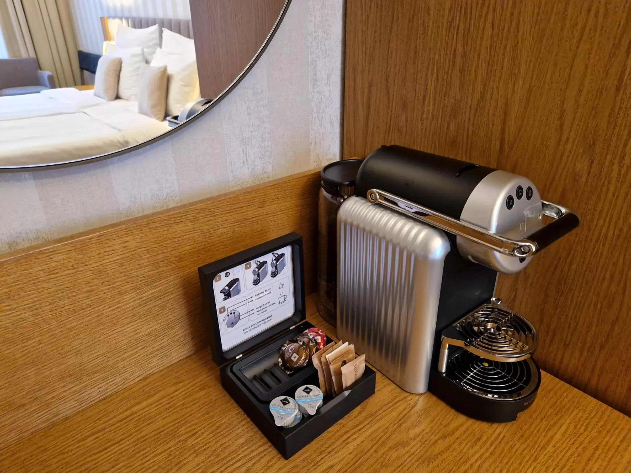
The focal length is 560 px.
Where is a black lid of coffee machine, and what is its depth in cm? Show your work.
Location: (421, 178)
Edges: (360, 169), (475, 185)
Apparent size = √((475 − 360)² + (185 − 169)²) = 116 px
Actual size ≈ 13.2 cm
Depth = focal length × actual size / apparent size = 560 × 13.2 / 116 = 63.7 cm
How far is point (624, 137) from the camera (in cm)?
58.8
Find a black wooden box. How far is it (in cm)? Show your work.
Location: (263, 335)
Edges: (238, 254), (305, 445)
Apparent size = √((305 − 238)² + (445 − 254)²) = 202 px
Actual size ≈ 25.8 cm
Depth = focal length × actual size / apparent size = 560 × 25.8 / 202 = 71.5 cm
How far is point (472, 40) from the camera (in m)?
0.672
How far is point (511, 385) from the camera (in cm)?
66.1
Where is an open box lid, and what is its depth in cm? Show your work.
Location: (253, 296)
Edges: (211, 350), (301, 236)
Apparent size = √((301 − 211)² + (350 − 236)²) = 145 px
Actual size ≈ 19.0 cm
Depth = focal length × actual size / apparent size = 560 × 19.0 / 145 = 73.4 cm
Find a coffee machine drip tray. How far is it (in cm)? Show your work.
Location: (487, 364)
Edges: (478, 419), (498, 299)
Apparent size = √((498 − 478)² + (419 − 299)²) = 122 px
Actual size ≈ 14.3 cm
Depth = focal length × actual size / apparent size = 560 × 14.3 / 122 = 65.6 cm
